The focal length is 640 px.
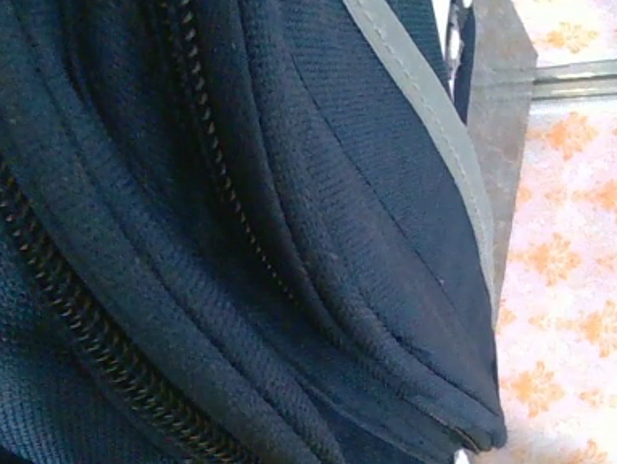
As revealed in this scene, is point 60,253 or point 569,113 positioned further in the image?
point 569,113

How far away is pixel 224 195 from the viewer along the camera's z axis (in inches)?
3.14

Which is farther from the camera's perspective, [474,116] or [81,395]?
[474,116]

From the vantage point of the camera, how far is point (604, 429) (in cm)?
60.2

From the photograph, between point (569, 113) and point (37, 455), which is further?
point (569, 113)

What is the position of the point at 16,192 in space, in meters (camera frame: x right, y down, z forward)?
(-0.032, -0.004, 0.071)

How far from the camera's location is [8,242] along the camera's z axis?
72 millimetres

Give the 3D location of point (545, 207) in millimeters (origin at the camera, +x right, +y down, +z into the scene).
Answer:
(267, -28, 706)

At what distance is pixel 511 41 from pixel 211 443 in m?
0.62

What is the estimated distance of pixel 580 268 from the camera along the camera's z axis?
664 millimetres

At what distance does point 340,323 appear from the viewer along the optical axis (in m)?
0.09

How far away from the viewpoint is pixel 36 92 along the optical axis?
7.0 cm

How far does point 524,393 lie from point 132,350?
656 mm

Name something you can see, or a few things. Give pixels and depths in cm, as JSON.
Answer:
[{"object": "backpack", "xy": [71, 215], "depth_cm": 7.0}]

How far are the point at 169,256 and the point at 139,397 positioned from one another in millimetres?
18

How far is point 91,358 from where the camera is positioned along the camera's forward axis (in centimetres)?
7.6

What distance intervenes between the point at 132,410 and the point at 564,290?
2.163ft

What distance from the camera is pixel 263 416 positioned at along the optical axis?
0.07 m
